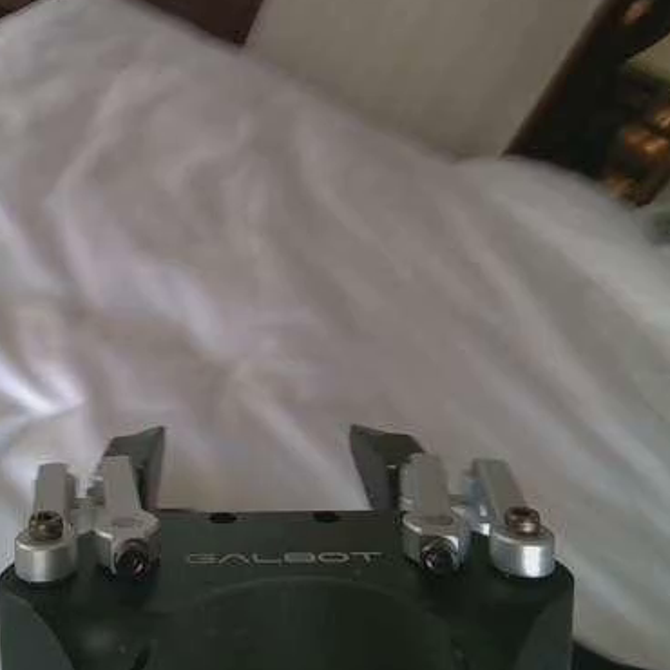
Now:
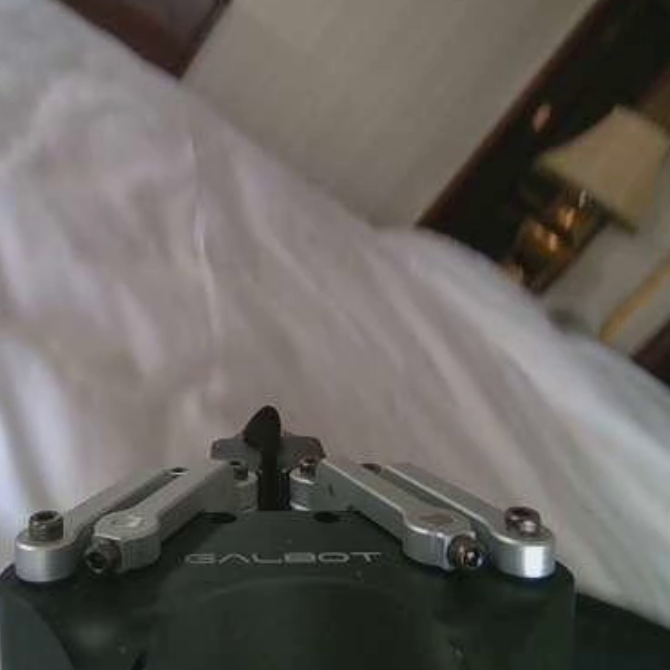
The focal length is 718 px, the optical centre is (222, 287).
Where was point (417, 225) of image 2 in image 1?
[505, 150]
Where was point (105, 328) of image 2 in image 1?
[168, 311]
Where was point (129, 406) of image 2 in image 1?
[190, 377]
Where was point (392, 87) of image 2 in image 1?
[466, 8]
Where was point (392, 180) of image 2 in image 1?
[477, 104]
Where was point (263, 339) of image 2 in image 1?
[319, 299]
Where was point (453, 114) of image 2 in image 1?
[536, 25]
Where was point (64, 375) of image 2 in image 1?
[132, 358]
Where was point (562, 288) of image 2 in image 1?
out of view
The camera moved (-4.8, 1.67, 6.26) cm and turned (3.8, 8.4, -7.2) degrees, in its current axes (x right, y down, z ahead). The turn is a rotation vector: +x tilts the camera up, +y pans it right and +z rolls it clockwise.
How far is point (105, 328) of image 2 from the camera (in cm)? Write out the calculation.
Match in image 1: (168, 311)
Lens distortion: small
Without the rotation = (168, 311) rotated by (-3.8, -8.4, 7.2) degrees = (54, 346)
Parallax in x = 54 - 105 = -51 px
Pixels from centre = 54 - 222 = -168 px
Depth = (focal length × move right - pixels from centre × move ahead) / parallax = (718 × (-4.8) - (-168) × 6.26) / (-51) = (-3446.4 - (-1051.68)) / (-51) = -2394.72 / (-51) = 47.0 cm
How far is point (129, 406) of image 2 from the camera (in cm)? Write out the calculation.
Match in image 1: (190, 377)
Lens distortion: small
Without the rotation = (190, 377) rotated by (-3.8, -8.4, 7.2) degrees = (68, 416)
Parallax in x = 68 - 129 = -61 px
Pixels from centre = 68 - 222 = -154 px
Depth = (focal length × move right - pixels from centre × move ahead) / parallax = (718 × (-4.8) - (-154) × 6.26) / (-61) = (-3446.4 - (-964.04)) / (-61) = -2482.36 / (-61) = 40.7 cm
